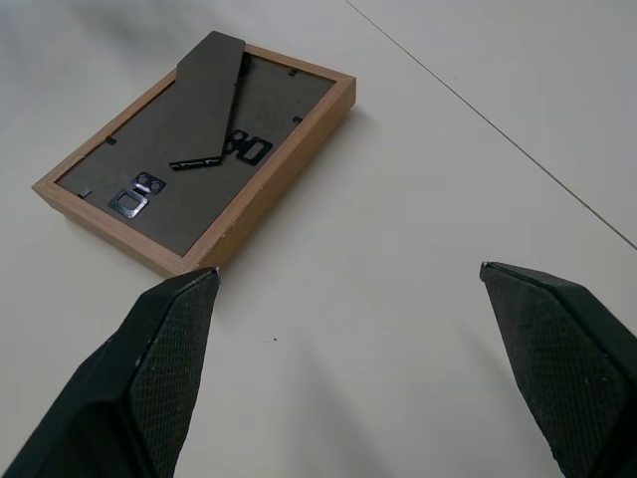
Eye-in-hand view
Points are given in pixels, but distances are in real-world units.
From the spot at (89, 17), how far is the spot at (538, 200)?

Around 41.3 cm.

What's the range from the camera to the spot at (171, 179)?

Close to 21.0 cm.

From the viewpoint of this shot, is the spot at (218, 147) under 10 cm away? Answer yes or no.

No.

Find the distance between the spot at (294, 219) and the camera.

The depth is 22.2 cm.

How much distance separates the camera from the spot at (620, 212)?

That's 20.6 cm.

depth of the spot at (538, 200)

It's roughly 21.4 cm from the lens.

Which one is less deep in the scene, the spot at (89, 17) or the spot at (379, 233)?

The spot at (379, 233) is closer.

